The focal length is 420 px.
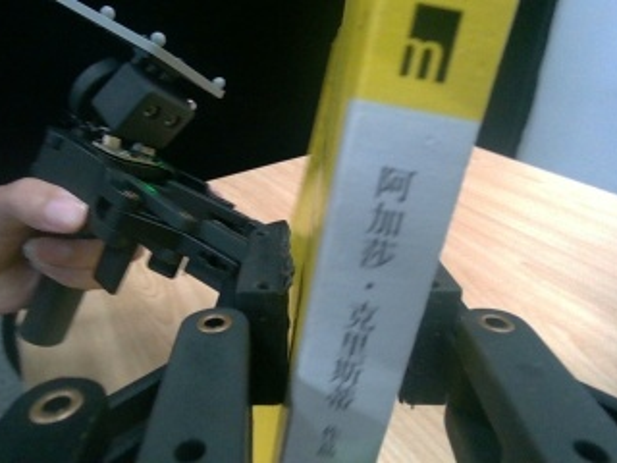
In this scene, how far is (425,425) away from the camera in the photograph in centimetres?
24.4

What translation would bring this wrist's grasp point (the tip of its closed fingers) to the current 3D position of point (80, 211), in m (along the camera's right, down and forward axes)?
(-0.099, -0.015, 0.056)

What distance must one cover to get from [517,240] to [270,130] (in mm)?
1099

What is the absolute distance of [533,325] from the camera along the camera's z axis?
313mm

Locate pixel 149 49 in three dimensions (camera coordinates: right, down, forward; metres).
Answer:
(-0.074, -0.085, 0.192)

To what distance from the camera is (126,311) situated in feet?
1.057

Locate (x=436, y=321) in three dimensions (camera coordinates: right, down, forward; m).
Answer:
(0.023, 0.016, 0.076)

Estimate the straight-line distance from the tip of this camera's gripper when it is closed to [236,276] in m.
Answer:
0.061

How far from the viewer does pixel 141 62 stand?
19.9 centimetres

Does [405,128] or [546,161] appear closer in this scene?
[405,128]

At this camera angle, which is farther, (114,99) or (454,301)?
(114,99)

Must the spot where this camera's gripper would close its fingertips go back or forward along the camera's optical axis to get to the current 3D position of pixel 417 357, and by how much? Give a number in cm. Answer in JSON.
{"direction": "back", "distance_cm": 3.5}

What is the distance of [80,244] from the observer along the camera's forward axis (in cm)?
20.3

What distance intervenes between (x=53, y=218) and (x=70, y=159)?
26 mm

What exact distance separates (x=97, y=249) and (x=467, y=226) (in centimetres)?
35.0

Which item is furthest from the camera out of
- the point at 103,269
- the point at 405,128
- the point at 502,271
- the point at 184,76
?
the point at 502,271

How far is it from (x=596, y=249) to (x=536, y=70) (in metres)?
1.730

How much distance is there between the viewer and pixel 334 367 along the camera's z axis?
0.066 metres

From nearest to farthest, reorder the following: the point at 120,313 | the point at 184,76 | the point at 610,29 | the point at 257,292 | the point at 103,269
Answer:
the point at 257,292 → the point at 103,269 → the point at 184,76 → the point at 120,313 → the point at 610,29

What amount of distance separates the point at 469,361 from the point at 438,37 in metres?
0.048

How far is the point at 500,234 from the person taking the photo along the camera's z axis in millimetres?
420

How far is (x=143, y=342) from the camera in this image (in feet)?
0.968

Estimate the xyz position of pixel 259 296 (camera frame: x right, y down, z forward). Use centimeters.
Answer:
(-0.9, 1.1, 7.4)

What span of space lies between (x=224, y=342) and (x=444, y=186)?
0.129 ft

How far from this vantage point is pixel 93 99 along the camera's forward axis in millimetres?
192

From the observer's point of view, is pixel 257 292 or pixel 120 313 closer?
pixel 257 292

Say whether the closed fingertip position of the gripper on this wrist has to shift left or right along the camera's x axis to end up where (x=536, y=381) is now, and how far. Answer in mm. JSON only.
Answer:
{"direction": "right", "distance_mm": 26}
